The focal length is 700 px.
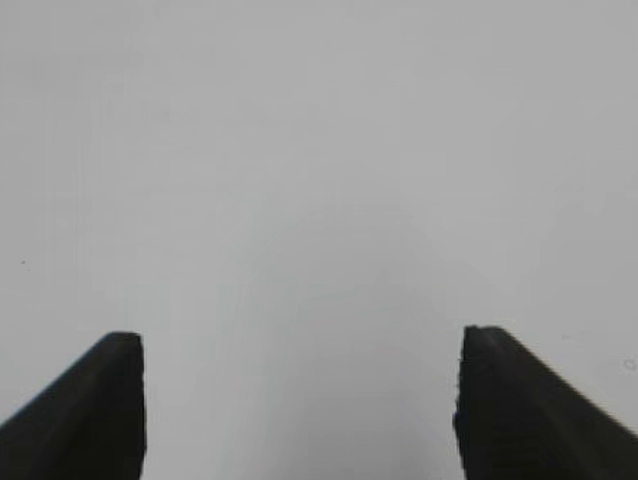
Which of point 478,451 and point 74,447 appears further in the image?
point 478,451

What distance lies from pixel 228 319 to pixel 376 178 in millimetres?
136

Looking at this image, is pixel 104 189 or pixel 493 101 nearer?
pixel 104 189

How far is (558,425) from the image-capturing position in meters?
0.087

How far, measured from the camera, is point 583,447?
82 mm

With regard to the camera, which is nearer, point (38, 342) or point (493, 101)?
point (38, 342)

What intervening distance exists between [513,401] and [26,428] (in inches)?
2.45

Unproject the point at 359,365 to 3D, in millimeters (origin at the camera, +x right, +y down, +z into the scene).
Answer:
(22, 67, 378)

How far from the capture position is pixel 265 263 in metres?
0.413

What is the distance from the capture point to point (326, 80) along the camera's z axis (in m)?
0.505

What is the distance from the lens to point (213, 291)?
401 millimetres

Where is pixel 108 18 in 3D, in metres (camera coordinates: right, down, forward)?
(-0.160, -0.169, 0.537)

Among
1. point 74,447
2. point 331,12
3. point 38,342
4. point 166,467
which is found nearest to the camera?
point 74,447

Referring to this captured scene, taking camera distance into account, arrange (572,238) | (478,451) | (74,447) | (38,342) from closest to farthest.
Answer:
1. (74,447)
2. (478,451)
3. (38,342)
4. (572,238)

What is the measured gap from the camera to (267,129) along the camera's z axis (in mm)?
476

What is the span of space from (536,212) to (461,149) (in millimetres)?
66

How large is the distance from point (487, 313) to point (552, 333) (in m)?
0.036

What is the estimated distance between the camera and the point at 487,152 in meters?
0.470

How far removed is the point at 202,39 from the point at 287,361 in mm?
269

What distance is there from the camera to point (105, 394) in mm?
98

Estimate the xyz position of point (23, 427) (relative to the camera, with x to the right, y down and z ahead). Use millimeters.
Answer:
(-36, 23, 87)

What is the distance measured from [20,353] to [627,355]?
1.066 ft

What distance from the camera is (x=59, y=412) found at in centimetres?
9.0
